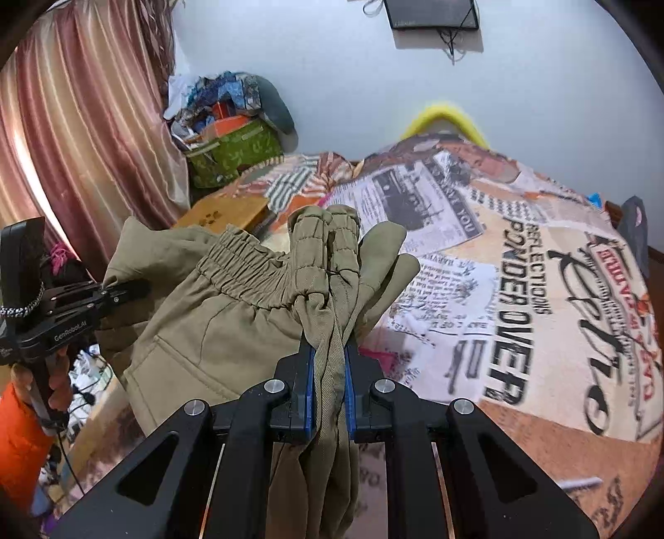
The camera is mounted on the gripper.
Measured from the camera, the point at [444, 266] is 13.5 in away.
The picture puts the point at [429, 432] at a depth of 2.4 in.
Comparing the point at [421, 297] with the point at [298, 432], the object at greater depth is the point at [421, 297].
In camera coordinates, the point at [168, 453] has a depth of 1.9 in.
The nearer to the camera, of the point at [200, 331] and the point at [130, 185], is the point at [200, 331].
Straight-line distance, the point at [429, 432] to the point at [168, 453]: 2.9 in.
